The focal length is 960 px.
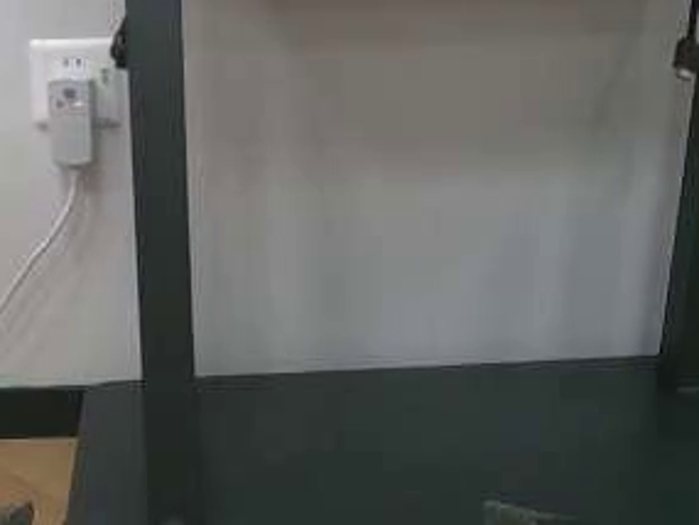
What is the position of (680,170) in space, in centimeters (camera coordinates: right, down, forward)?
(34.1, -9.5, 106.0)

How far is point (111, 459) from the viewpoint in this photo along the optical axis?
2.702 feet

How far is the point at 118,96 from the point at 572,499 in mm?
559

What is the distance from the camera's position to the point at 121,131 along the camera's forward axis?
954mm

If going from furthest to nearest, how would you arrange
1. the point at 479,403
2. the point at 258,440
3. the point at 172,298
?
the point at 479,403 → the point at 258,440 → the point at 172,298

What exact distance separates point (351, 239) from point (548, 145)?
222mm

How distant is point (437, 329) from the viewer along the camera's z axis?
1.067m

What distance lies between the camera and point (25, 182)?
0.958 metres

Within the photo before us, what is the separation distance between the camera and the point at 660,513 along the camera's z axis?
78.9cm

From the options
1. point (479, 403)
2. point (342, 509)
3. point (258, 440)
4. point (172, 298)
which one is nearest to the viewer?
point (172, 298)

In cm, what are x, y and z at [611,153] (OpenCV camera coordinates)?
(26.7, -11.2, 104.1)

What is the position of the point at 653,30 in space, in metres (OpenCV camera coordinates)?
(0.299, -0.231, 1.013)

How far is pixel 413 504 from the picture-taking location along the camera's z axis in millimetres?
786

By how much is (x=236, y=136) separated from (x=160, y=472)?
39.0cm

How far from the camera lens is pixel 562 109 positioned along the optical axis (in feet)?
3.344

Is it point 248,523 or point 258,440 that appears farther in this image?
point 258,440

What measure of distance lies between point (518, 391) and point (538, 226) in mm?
180

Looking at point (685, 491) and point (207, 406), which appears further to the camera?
point (207, 406)

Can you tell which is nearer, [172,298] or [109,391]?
[172,298]

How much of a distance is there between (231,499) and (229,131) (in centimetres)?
38.2

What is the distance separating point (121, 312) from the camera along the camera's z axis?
1.006m

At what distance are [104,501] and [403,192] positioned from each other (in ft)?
1.477

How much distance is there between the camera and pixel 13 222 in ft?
3.173
